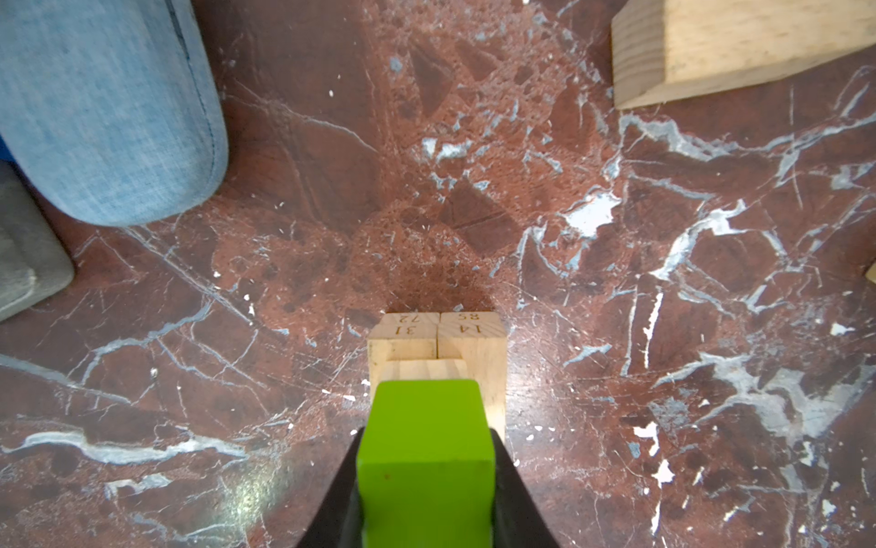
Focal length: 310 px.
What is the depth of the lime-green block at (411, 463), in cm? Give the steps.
Physical size ≈ 3.0 cm
Opposite edges: (357, 463), (494, 463)
Size in pixels = 494 - 357 = 137 px
Depth = focal length * physical size / size in pixels = 310 * 3.0 / 137 = 6.8 cm
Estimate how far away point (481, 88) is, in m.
0.119
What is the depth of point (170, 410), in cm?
15.0
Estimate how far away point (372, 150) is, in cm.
12.4
